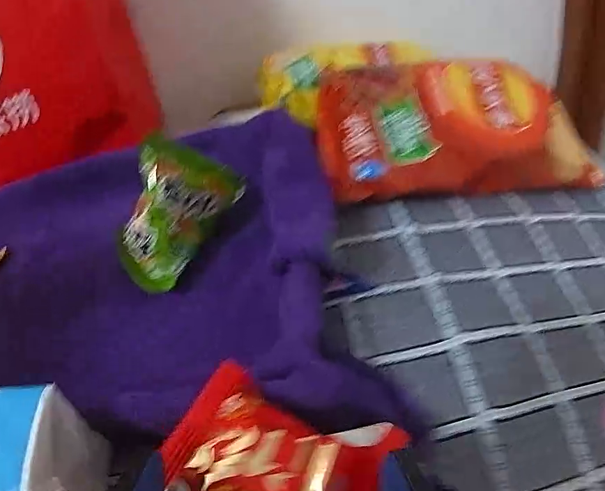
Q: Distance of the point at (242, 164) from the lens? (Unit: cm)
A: 27.6 cm
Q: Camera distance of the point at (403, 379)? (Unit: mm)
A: 172 mm
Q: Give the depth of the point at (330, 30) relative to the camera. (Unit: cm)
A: 39.9 cm
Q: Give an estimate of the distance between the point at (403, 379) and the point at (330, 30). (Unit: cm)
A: 35.8 cm
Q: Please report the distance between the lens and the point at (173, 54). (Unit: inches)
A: 15.3 in
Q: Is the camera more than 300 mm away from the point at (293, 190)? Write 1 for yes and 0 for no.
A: 0
